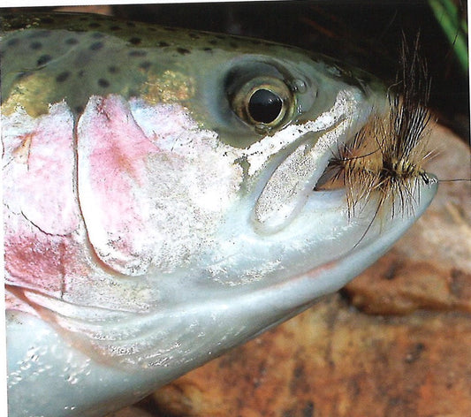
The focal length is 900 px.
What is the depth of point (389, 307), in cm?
17.3
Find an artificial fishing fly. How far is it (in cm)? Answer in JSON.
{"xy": [389, 146], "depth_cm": 14.5}
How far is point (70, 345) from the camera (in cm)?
13.5
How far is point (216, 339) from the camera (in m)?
0.142
